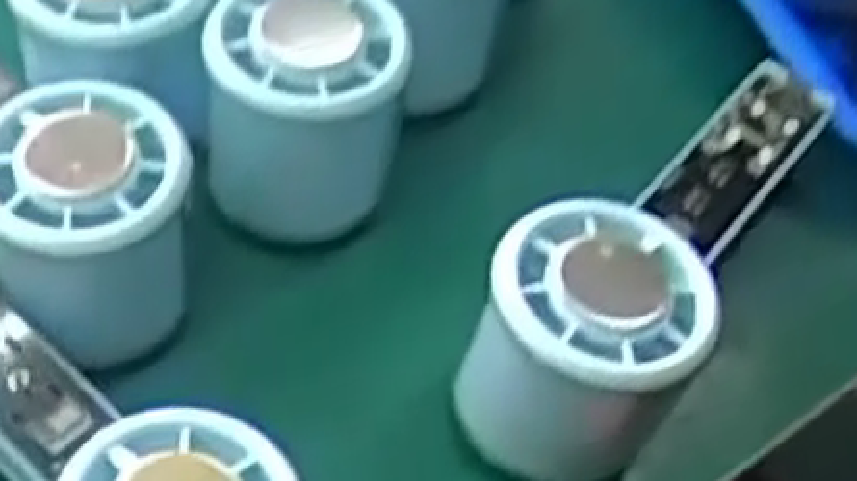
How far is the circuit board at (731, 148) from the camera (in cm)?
44.9
